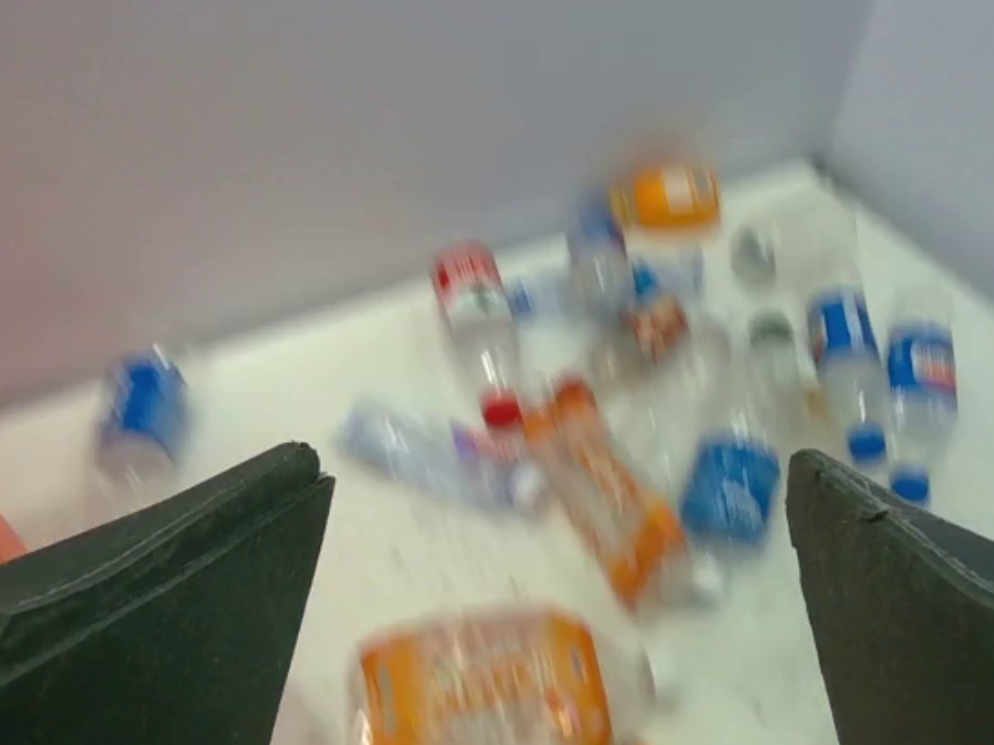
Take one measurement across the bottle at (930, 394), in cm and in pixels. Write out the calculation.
Real size ≈ 5.4 cm
Opposite edges: (893, 396), (957, 394)
Apparent size = sqrt((957 - 893)^2 + (396 - 394)^2) = 64 px
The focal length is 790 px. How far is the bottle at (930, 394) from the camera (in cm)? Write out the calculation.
Depth = focal length * real size / apparent size = 790 * 5.4 / 64 = 66.7 cm
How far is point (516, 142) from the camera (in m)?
0.76
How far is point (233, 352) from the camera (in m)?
0.73
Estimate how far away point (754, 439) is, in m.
0.61
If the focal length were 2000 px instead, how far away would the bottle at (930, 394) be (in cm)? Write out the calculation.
Depth = focal length * real size / apparent size = 2000 * 5.4 / 64 = 168.8 cm
